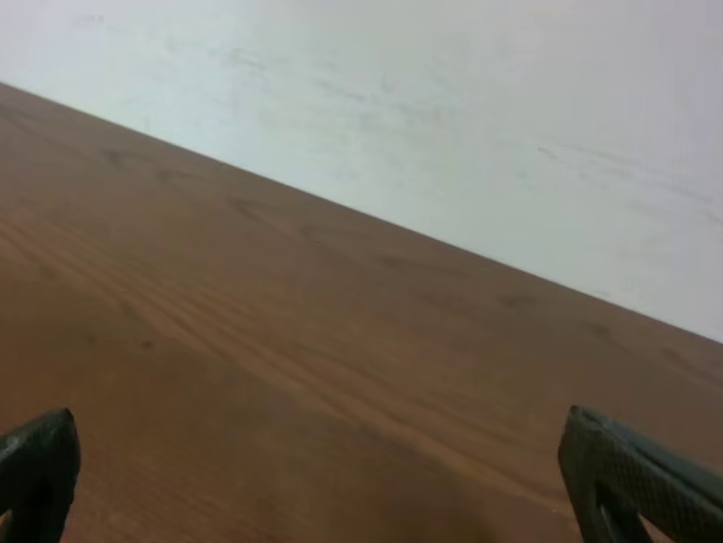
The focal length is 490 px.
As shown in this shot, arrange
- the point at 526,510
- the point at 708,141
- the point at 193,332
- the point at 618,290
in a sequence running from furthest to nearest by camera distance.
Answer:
1. the point at 618,290
2. the point at 708,141
3. the point at 193,332
4. the point at 526,510

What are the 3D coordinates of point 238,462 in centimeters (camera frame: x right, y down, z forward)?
(-7.2, 11.2, 28.2)

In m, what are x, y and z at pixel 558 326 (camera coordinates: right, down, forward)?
(0.201, 0.056, 0.522)

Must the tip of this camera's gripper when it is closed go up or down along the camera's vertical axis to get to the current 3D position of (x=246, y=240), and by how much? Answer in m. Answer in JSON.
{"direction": "up", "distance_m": 0.067}

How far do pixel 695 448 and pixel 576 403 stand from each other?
92 mm

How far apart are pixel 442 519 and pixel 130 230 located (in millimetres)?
378

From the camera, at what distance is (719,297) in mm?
562

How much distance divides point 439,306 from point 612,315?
0.722ft

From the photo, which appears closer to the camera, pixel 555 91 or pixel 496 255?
pixel 555 91

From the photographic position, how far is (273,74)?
60.7 cm

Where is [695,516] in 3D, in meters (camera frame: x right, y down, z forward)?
(0.043, 0.032, 0.068)

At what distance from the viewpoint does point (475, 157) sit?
57.4 centimetres

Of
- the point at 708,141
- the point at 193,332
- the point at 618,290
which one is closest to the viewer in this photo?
the point at 193,332

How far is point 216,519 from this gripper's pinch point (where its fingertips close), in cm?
19.4

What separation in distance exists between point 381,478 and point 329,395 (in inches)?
2.78

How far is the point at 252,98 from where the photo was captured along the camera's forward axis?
629 mm

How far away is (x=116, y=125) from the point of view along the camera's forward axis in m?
0.707

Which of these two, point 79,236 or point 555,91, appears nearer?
point 79,236

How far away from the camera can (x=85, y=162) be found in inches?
22.57

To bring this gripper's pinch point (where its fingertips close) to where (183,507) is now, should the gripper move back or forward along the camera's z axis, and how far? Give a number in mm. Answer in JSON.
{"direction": "forward", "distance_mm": 155}

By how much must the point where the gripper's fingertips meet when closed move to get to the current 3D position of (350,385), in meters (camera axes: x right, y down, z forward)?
(0.000, 0.050, 0.269)

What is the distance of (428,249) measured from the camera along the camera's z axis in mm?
603

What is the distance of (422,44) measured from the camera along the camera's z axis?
21.33 inches

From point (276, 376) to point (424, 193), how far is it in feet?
1.115

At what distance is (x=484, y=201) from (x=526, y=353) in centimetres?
20.5

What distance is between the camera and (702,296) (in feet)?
1.856

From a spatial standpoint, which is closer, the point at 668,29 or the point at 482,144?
the point at 668,29
